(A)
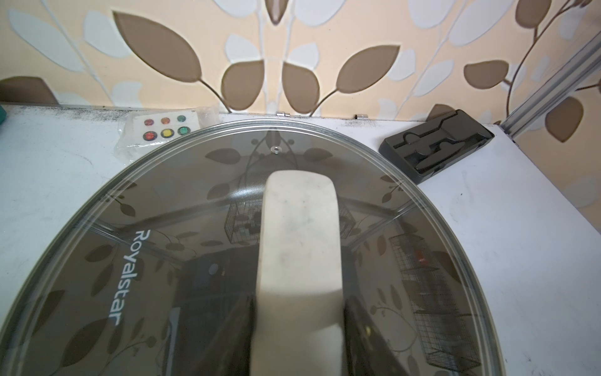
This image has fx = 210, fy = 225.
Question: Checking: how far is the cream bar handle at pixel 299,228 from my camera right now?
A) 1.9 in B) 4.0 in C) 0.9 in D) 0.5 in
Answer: B

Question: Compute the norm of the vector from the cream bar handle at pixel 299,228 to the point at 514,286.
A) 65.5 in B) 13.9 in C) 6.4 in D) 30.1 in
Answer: B

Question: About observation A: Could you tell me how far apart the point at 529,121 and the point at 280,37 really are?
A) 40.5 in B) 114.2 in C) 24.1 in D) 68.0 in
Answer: C

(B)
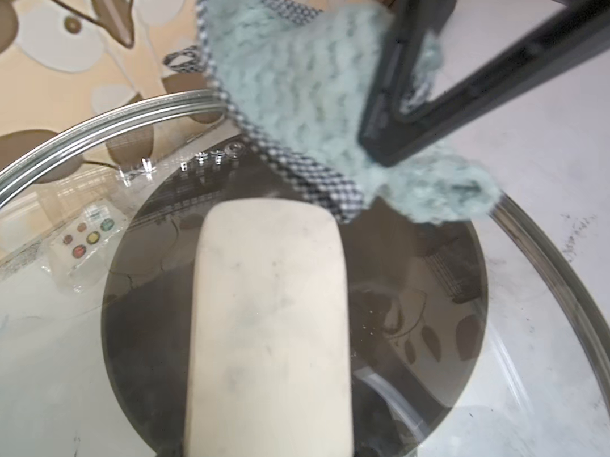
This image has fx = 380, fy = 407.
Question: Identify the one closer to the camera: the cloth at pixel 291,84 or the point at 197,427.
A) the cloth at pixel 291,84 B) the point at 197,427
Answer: B

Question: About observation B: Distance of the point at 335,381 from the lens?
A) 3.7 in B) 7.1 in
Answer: A

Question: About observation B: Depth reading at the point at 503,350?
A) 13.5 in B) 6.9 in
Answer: A

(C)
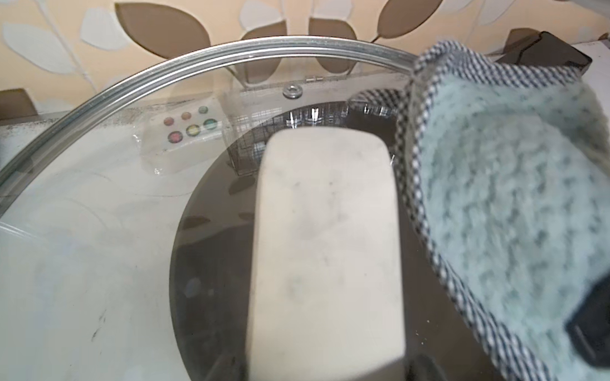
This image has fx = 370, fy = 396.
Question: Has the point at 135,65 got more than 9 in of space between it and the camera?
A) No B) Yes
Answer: B

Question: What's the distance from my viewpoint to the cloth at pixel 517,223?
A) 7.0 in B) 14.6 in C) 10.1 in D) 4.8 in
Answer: D

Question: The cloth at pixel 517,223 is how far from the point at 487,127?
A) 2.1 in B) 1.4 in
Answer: B

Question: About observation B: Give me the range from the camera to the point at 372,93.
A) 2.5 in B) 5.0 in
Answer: B

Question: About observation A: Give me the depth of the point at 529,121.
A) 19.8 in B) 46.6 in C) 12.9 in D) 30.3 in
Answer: A

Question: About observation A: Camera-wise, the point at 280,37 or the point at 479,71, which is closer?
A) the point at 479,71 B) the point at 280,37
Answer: B

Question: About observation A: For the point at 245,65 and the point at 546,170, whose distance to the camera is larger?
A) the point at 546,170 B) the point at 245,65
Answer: A

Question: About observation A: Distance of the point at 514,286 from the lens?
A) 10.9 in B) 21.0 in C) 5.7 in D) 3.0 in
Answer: A

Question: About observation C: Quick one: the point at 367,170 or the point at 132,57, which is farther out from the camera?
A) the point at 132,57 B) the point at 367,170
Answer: A

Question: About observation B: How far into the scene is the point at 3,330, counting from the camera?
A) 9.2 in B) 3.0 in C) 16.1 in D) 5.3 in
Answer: C

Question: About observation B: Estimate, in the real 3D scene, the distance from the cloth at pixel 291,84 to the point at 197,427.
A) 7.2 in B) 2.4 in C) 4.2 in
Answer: C

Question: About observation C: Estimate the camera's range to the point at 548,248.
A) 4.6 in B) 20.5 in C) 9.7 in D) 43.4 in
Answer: A

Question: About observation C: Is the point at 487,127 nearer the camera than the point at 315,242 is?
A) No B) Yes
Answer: A

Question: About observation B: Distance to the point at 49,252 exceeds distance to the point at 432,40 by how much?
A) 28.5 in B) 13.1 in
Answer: B

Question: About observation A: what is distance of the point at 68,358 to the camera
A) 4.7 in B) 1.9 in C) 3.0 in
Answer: A

